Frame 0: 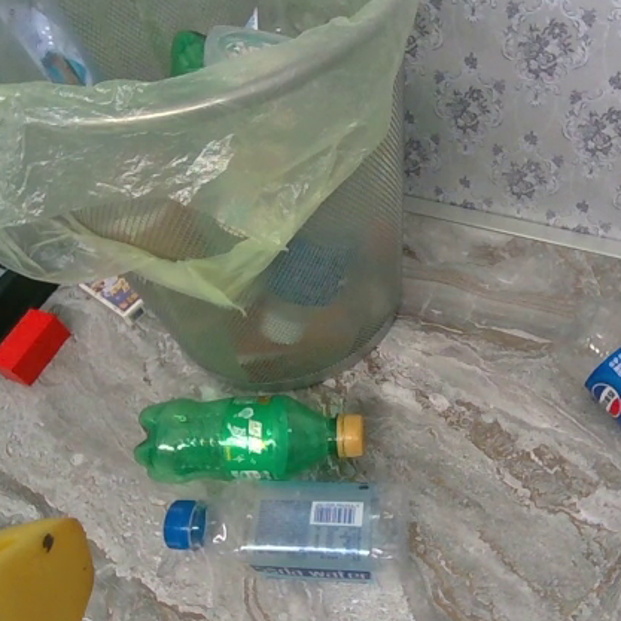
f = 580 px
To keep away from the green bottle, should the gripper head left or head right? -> Right.
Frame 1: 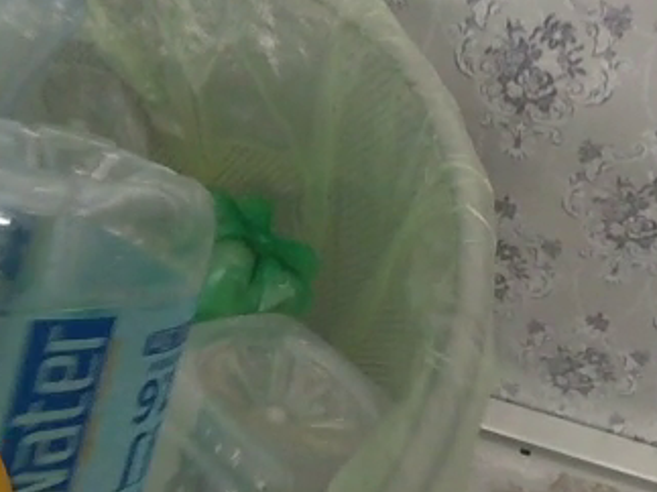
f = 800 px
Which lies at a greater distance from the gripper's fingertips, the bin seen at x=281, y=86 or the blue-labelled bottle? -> The bin.
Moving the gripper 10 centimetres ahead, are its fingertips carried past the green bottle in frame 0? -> No.
